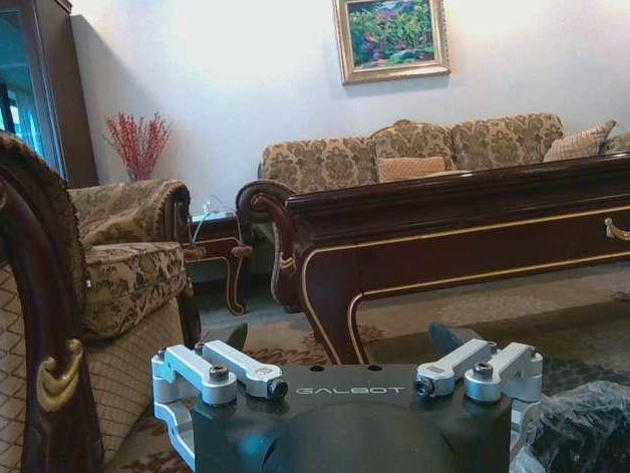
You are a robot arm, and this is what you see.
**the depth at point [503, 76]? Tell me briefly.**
Its depth is about 10 ft.

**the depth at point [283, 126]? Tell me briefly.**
Its depth is about 9 ft.

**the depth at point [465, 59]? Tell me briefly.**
Its depth is about 10 ft.

